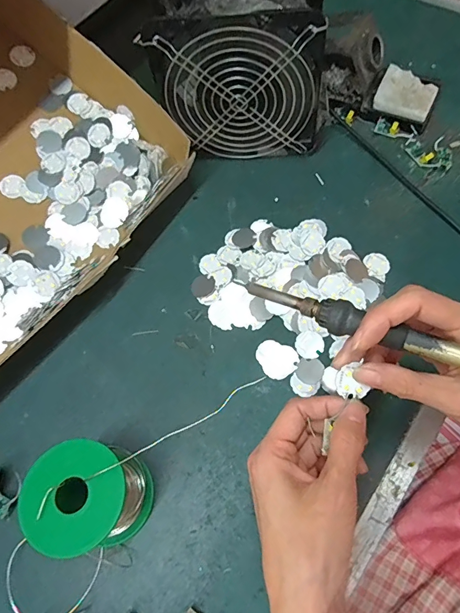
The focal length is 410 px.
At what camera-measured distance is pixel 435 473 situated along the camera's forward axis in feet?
1.309

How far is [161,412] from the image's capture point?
1.144 feet

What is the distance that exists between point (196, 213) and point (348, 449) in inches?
11.37

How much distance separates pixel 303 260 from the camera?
15.34 inches

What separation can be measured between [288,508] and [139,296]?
0.245 meters

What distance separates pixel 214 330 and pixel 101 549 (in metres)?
0.194

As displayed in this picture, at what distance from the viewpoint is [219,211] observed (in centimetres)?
42.8

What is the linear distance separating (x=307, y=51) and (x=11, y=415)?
0.406 metres

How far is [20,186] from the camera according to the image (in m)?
0.422

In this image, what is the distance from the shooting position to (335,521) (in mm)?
214

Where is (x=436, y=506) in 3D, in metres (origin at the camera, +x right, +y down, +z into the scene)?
(0.195, 0.190, 0.377)

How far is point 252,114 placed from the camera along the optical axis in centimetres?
39.6

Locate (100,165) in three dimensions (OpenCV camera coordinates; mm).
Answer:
(-133, -145, 428)

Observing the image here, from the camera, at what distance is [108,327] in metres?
0.391

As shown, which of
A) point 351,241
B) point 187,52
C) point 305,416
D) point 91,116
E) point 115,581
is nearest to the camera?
point 305,416

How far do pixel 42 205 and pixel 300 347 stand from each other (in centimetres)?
29.5

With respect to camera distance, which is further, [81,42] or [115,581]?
[81,42]

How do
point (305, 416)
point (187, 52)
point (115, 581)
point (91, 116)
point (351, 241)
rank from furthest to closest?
point (91, 116) > point (351, 241) > point (187, 52) > point (115, 581) > point (305, 416)

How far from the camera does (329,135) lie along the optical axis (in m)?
0.445

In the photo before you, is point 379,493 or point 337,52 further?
point 337,52

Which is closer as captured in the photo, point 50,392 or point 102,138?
point 50,392

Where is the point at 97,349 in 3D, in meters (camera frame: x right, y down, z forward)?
(-0.122, 0.040, 0.383)

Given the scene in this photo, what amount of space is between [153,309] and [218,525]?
0.640 ft
